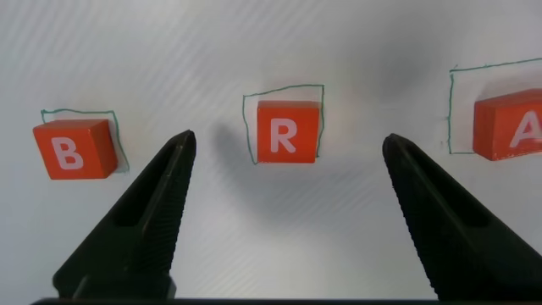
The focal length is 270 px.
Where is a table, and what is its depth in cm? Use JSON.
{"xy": [271, 246], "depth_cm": 17.7}
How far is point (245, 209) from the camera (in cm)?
16.7
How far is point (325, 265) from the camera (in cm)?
18.3
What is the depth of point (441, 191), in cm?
9.0
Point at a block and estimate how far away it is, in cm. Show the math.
Pixel: (512, 127)
Edges: (507, 95), (507, 158)
Span in the image = 158 − 95 = 63 px
Actual span ≈ 3.2 cm
Distance from the camera = focal length × actual span / span in the image = 270 × 3.2 / 63 = 13.7 cm
